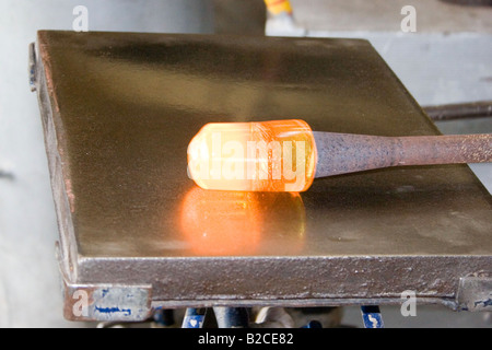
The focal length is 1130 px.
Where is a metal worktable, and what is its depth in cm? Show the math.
Location: (244, 231)
Endpoints: (44, 129), (490, 237)
Apparent size = sqrt((490 - 44)^2 + (237 - 129)^2) = 459 px
True size: about 32.5 cm
Distance = focal length * true size / apparent size = 1130 * 32.5 / 459 = 80.0 cm
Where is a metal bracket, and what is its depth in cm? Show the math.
Location: (106, 302)
Endpoints: (63, 300), (151, 304)
Apparent size = sqrt((151 - 63)^2 + (304 - 300)^2) = 88 px
True size: about 5.7 cm
Distance = focal length * true size / apparent size = 1130 * 5.7 / 88 = 73.2 cm
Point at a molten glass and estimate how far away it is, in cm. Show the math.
Location: (254, 156)
Endpoints: (188, 158), (315, 154)
Apparent size = sqrt((315 - 188)^2 + (158 - 154)^2) = 127 px
True size: about 8.9 cm
Distance = focal length * true size / apparent size = 1130 * 8.9 / 127 = 79.2 cm
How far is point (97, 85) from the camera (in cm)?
92.5
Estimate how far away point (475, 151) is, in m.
0.826
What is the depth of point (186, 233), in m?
0.744
